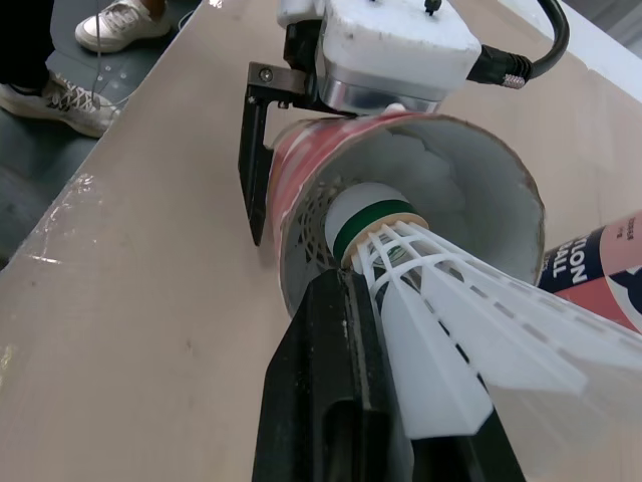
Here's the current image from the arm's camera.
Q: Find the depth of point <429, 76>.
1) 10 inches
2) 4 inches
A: 2)
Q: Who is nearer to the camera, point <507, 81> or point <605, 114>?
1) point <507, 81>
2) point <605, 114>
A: 1)
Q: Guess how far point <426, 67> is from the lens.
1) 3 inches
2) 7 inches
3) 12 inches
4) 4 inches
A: 4)
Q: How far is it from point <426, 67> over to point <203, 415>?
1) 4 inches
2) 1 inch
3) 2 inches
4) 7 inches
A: 4)
